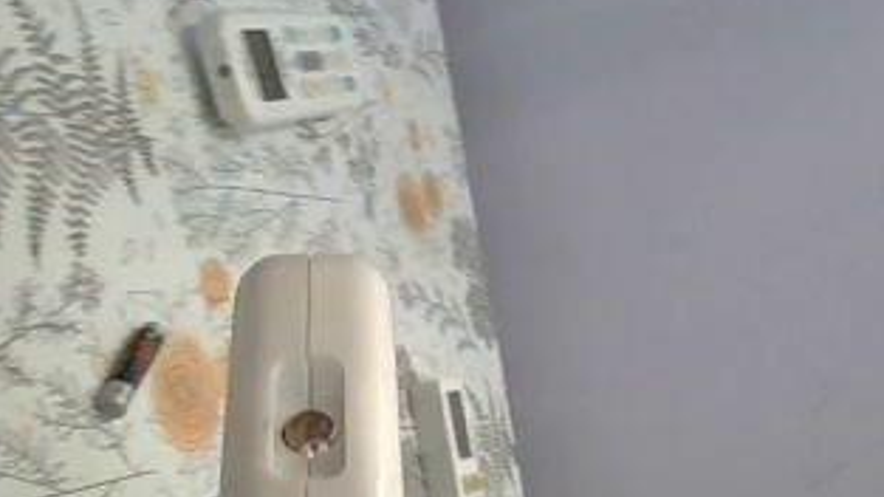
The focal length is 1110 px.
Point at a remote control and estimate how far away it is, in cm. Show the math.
Pixel: (275, 66)
Edges: (268, 14), (294, 121)
Span in the image = √((294 - 268)² + (121 - 14)²) = 110 px
Actual span ≈ 4.7 cm
Distance from the camera = focal length · actual span / span in the image = 1110 · 4.7 / 110 = 47.4 cm
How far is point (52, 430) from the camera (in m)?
0.35
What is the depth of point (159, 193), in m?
0.42
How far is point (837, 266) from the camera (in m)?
0.70
